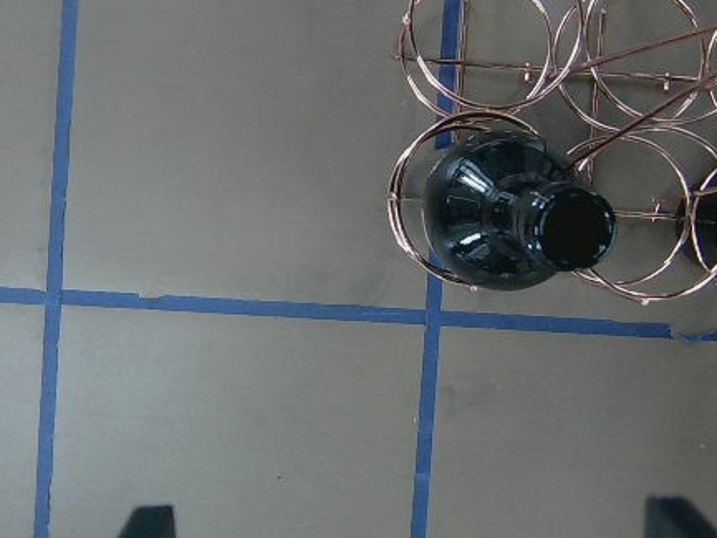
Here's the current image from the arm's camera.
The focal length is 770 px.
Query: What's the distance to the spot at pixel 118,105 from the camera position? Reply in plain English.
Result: It's about 19.0 inches away.
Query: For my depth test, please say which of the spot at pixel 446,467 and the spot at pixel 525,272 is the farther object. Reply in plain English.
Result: The spot at pixel 446,467 lies farther out.
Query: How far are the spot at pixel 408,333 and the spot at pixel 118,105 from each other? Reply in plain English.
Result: Just about 9.3 inches.
